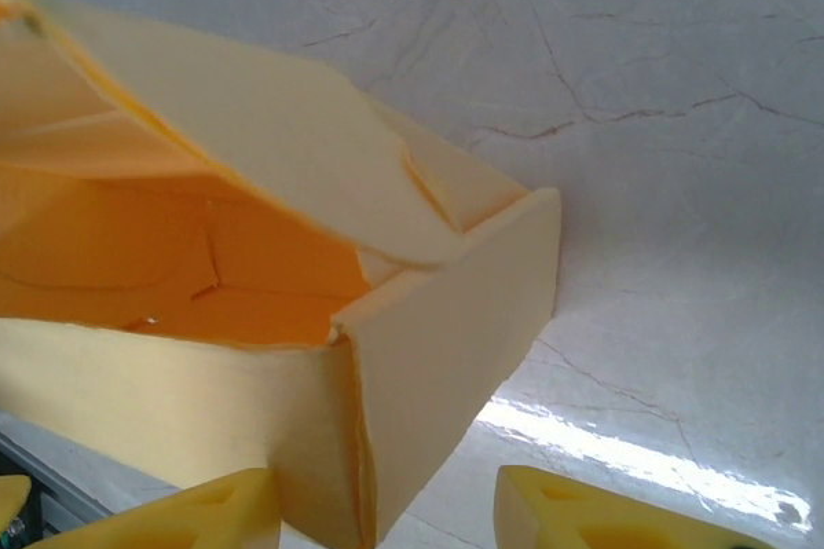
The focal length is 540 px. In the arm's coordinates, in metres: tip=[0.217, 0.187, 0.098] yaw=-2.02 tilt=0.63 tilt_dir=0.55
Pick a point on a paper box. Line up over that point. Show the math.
Paper box: pixel (241, 268)
Spot straight below the gripper: (386, 494)
Offset right in the picture ≈ -0.121 m
Offset up in the picture ≈ 0.027 m
Picture right, in the arm's axes = (cos(yaw), sin(yaw)) = (cos(-2.02), sin(-2.02)) = (-0.434, -0.901)
Picture up, in the arm's axes = (-sin(yaw), cos(yaw)) = (0.901, -0.434)
Move = offset right · picture right + offset up · picture up = -0.121 · (-0.434, -0.901) + 0.027 · (0.901, -0.434) = (0.077, 0.097) m
Goal = tip + move = (0.217, 0.187) + (0.077, 0.097) = (0.294, 0.284) m
Length of the move = √(0.077² + 0.097²) = 0.124 m
Lined up to begin with (within 0.02 m)? 0.124 ≥ 0.02, so no
